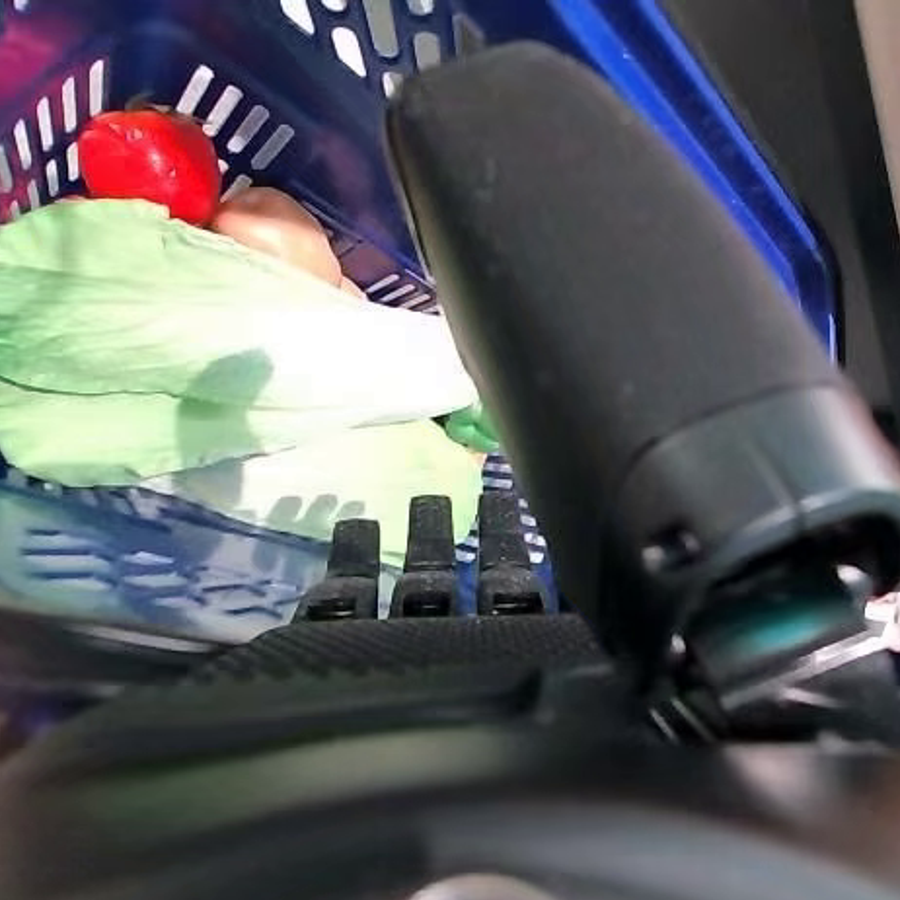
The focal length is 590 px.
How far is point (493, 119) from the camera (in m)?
0.078
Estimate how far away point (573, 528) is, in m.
0.064
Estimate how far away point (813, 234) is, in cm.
34.2
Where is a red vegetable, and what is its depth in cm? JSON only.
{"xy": [150, 154], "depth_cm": 29.6}
